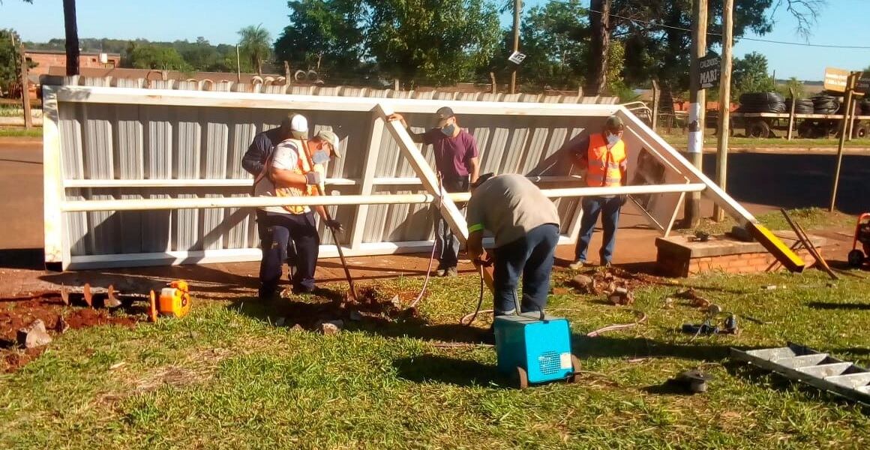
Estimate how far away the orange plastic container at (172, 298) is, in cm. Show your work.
Edge pixels: (177, 280), (177, 317)
Physical span: about 30.6 cm
Span in the image = 317 - 280 = 37 px
Focal length: about 740 px
Distance from the camera = focal length * physical span / span in the image = 740 * 30.6 / 37 = 612.0 cm
